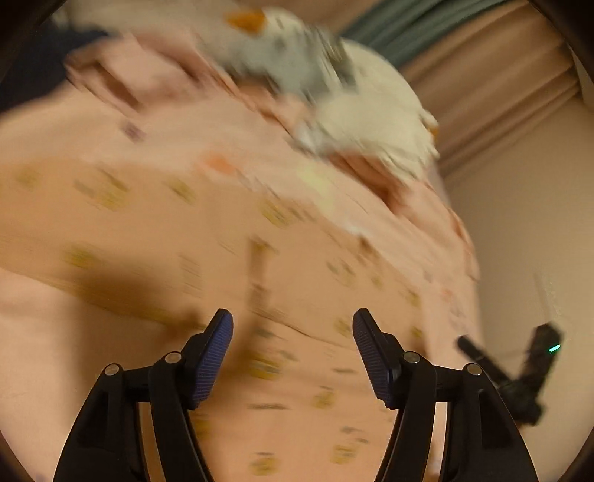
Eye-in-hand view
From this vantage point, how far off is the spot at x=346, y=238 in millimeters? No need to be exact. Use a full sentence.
The range from the camera to the spot at x=346, y=238 is 323 mm.

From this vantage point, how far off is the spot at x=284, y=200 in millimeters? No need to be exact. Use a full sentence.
The range from the camera to the spot at x=284, y=200 is 274 mm.

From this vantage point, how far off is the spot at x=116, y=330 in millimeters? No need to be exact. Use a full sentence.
The range from the camera to the spot at x=116, y=330 is 115 mm.

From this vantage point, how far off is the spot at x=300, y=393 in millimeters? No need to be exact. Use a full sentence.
The range from the camera to the spot at x=300, y=393 is 177 mm.

